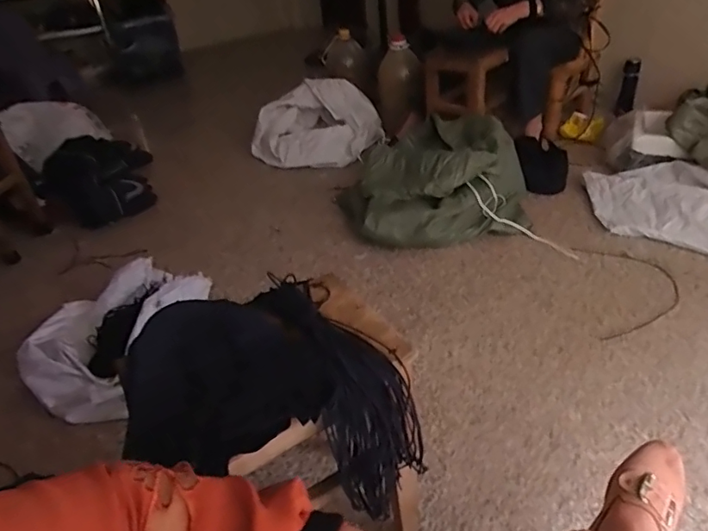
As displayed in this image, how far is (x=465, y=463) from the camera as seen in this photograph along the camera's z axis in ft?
3.071

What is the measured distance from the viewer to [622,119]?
5.405 feet

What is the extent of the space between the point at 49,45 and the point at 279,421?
6.351 ft

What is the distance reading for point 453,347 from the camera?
1.138 meters

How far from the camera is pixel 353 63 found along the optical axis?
2.035 meters

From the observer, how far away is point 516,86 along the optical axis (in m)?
1.699

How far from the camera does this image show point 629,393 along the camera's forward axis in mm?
1014

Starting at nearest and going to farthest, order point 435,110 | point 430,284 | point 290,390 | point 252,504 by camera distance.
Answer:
1. point 252,504
2. point 290,390
3. point 430,284
4. point 435,110

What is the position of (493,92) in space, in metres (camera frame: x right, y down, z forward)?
(0.454, -0.560, 1.646)

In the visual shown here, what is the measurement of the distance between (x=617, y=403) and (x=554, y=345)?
17.4 cm

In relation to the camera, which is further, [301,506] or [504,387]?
[504,387]

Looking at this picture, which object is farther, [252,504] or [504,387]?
[504,387]

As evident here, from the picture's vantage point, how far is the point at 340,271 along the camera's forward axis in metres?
1.361

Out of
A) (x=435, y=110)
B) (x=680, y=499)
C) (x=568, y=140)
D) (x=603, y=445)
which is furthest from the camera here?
(x=568, y=140)

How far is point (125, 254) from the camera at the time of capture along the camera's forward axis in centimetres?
145.4

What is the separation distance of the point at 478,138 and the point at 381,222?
1.327 feet

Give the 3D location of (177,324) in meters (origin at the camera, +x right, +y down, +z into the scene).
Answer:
(-0.222, 0.074, 0.637)

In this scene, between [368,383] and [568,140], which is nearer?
[368,383]

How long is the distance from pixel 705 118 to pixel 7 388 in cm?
201.5

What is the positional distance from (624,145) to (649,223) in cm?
33.2

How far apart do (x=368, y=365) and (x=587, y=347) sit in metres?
0.716

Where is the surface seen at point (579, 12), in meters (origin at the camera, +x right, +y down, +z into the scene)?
(0.738, -0.829, 1.664)

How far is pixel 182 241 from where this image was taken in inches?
57.62
